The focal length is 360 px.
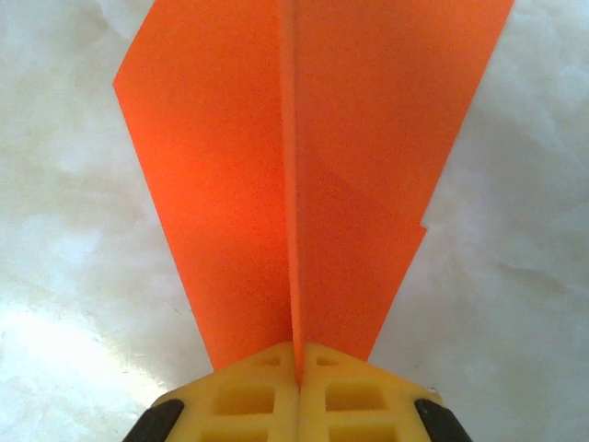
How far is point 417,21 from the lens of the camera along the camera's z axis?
107 millimetres

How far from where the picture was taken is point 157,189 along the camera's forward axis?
0.102m

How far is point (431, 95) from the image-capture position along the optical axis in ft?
0.350

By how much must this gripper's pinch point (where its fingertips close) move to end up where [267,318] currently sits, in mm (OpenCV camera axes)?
(-8, -10, 7)

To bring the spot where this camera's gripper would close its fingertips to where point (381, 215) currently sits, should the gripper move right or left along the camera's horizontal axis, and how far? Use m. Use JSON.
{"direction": "right", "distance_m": 0.024}

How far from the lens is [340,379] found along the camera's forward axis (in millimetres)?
71

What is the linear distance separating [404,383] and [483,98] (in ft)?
0.290

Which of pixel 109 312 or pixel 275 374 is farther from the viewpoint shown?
pixel 109 312

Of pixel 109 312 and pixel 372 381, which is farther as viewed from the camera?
pixel 109 312

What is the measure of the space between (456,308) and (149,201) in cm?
9.3

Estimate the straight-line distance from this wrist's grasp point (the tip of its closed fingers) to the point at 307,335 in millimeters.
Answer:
8

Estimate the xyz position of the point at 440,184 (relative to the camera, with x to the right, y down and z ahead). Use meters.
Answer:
(0.043, -0.012, 0.107)

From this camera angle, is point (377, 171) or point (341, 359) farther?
point (377, 171)

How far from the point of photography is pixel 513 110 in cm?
11.0

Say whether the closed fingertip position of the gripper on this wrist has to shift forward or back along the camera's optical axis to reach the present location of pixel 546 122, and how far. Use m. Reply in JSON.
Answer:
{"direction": "forward", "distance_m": 0.017}

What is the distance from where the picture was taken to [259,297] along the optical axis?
101 millimetres

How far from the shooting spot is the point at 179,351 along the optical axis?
0.327 ft

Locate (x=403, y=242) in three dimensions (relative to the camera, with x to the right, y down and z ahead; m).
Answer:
(0.031, 0.005, 0.105)

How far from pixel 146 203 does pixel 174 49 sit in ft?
0.149

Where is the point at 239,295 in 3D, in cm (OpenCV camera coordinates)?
(-1.5, 1.9, 10.1)

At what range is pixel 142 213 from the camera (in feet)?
0.335

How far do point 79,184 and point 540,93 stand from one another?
0.461ft

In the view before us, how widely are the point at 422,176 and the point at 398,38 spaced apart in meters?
0.042

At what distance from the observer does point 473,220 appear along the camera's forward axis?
10.7 centimetres

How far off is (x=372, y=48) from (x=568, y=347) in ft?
0.346
